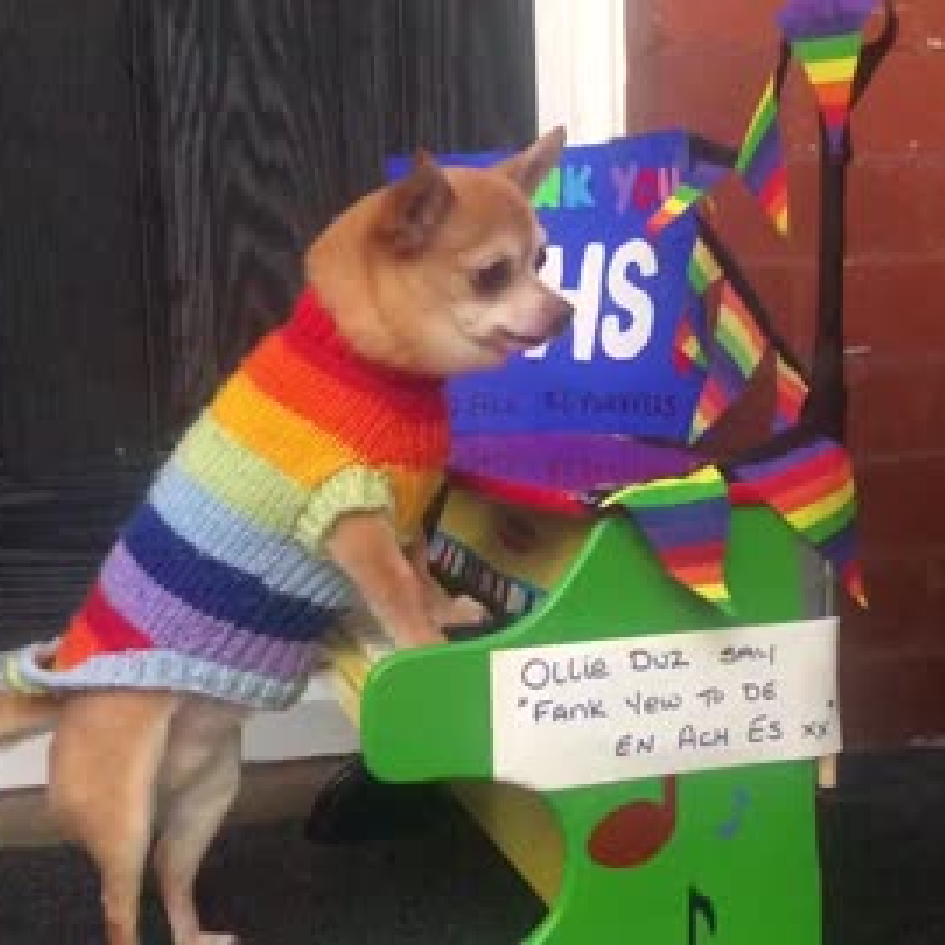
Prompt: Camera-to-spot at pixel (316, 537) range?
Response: 1.116 m

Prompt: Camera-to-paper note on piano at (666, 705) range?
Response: 1.130 m

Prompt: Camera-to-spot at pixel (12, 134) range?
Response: 1.470 m

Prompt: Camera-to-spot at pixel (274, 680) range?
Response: 1.158 m

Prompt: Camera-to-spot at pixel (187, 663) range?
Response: 1.132 m

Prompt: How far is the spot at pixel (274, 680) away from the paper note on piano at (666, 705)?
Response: 0.178 m

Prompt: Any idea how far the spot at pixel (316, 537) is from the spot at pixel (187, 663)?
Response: 0.082 m

